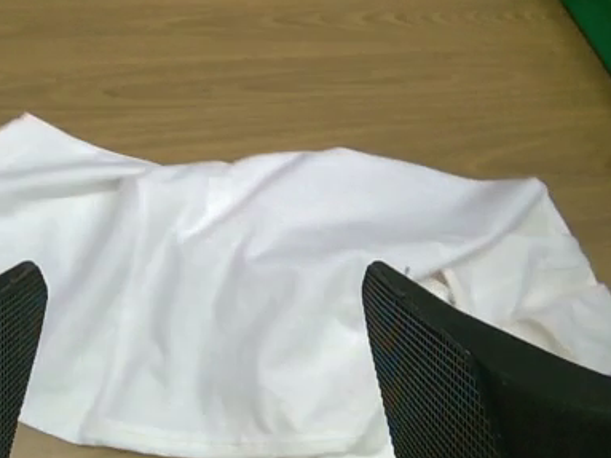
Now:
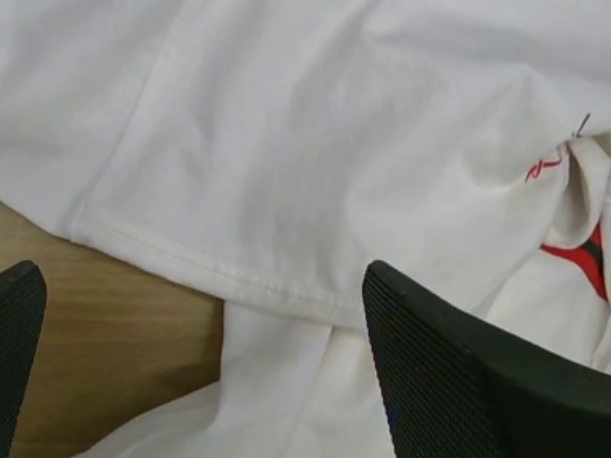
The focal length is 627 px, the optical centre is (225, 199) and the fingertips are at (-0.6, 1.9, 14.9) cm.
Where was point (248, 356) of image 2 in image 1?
out of view
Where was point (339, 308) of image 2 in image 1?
[276, 444]
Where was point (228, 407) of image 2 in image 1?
out of view
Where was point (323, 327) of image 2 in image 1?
out of view
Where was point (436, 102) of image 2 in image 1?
[300, 291]
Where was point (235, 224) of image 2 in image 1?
[195, 405]
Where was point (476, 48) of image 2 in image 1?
[319, 247]
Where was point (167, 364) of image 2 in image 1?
out of view
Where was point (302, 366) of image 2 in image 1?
out of view
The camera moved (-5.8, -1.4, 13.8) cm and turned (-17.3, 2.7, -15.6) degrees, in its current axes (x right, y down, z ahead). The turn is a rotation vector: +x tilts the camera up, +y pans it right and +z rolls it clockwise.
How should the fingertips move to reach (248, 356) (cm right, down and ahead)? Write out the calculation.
Match in image 1: out of view, so can't triangulate
Estimated depth: about 24.3 cm
Right of the camera = (x - centre x) * depth / focal length = (248 - 225) * 24.3 / 627 = 0.9 cm
Down from the camera = (y - centre y) * depth / focal length = (356 - 199) * 24.3 / 627 = 6.1 cm
Offset = (right, down, depth) - fingertips = (0.9, 6.1, 24.3) - (-0.6, 1.9, 14.9) = (1.5, 4.2, 9.4) cm
If I closed now, would that point be between the fingertips? no
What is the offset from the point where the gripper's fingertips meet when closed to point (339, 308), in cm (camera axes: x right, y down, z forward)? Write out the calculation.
Match in image 1: (276, 444)
Lens distortion: small
Corrected for the turn = (276, 444) rotated by (17.3, -2.7, 15.6) degrees = (206, 246)
Parallax in x = 206 - 339 = -133 px
Pixels from centre = 206 - 225 = -19 px
Depth = (focal length * move right - pixels from centre * move ahead) / parallax = (627 * (-5.8) - (-19) * 13.8) / (-133) = (-3636.6 - (-262.2)) / (-133) = -3374.4 / (-133) = 25.4 cm
Right of the camera = (x - centre x) * depth / focal length = (339 - 225) * 25.4 / 627 = 4.6 cm
Down from the camera = (y - centre y) * depth / focal length = (308 - 199) * 25.4 / 627 = 4.4 cm
Offset = (right, down, depth) - fingertips = (4.6, 4.4, 25.4) - (-0.6, 1.9, 14.9) = (5.2, 2.5, 10.5) cm
If I closed now, would that point be between the fingertips? no
